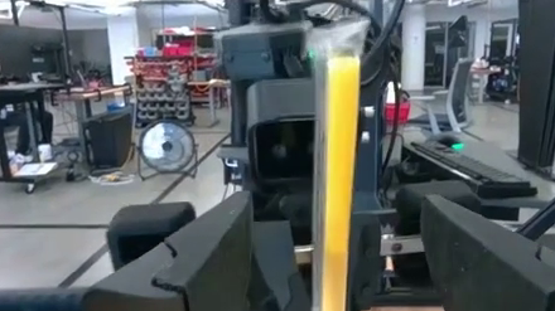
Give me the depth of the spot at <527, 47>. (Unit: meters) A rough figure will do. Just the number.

3.62

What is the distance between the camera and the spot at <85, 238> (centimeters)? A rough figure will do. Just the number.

285

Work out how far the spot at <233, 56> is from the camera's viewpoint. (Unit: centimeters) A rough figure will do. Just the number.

25

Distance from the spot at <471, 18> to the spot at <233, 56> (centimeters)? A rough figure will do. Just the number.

505

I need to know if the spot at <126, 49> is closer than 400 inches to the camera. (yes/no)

Yes

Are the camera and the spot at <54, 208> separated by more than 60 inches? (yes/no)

Yes

